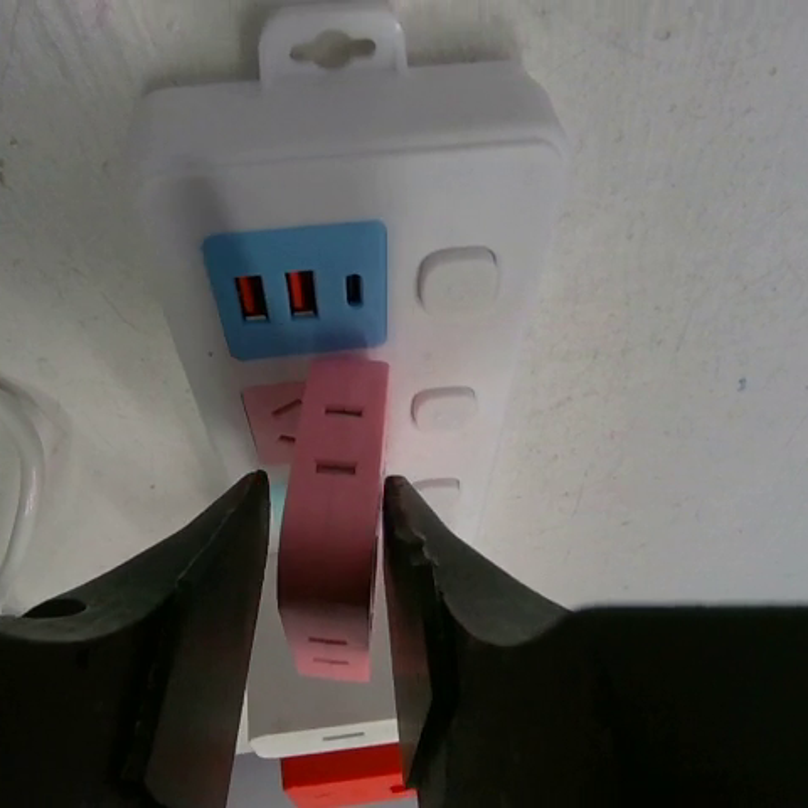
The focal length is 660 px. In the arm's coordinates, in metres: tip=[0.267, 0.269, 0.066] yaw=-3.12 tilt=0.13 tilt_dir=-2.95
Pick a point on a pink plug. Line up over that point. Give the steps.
Pink plug: at (327, 556)
Spot straight below the gripper: (324, 487)
Gap right in the picture ≈ -0.002 m
Gap up in the picture ≈ 0.020 m (measured parallel to the ground, though from here the point appears below the landing spot)
Picture right, in the arm's axes = (cos(yaw), sin(yaw)) = (cos(-3.12), sin(-3.12)) = (-1.000, -0.022)
Picture up, in the arm's axes = (-sin(yaw), cos(yaw)) = (0.022, -1.000)
Move = gap right × picture right + gap up × picture up = -0.002 × (-1.000, -0.022) + 0.020 × (0.022, -1.000) = (0.002, -0.020) m
Goal = tip + move = (0.267, 0.269) + (0.002, -0.020) = (0.269, 0.249) m
Length of the move = √(0.002² + (-0.020)²) = 0.02010 m
Lined up before moving (within 0.02 m)? 0.02010 ≥ 0.02, so no
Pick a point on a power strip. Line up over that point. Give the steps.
Power strip: at (361, 209)
Spot straight below the gripper: (324, 487)
Gap right in the picture ≈ 0.010 m
Gap up in the picture ≈ 0.060 m
Picture right, in the arm's axes = (cos(yaw), sin(yaw)) = (cos(-3.12), sin(-3.12)) = (-1.000, -0.022)
Picture up, in the arm's axes = (-sin(yaw), cos(yaw)) = (0.022, -1.000)
Move = gap right × picture right + gap up × picture up = 0.010 × (-1.000, -0.022) + 0.060 × (0.022, -1.000) = (-0.009, -0.060) m
Goal = tip + move = (0.267, 0.269) + (-0.009, -0.060) = (0.258, 0.209) m
Length of the move = √((-0.009)² + (-0.060)²) = 0.061 m
Lined up before moving (within 0.02 m)? 0.061 ≥ 0.02, so no
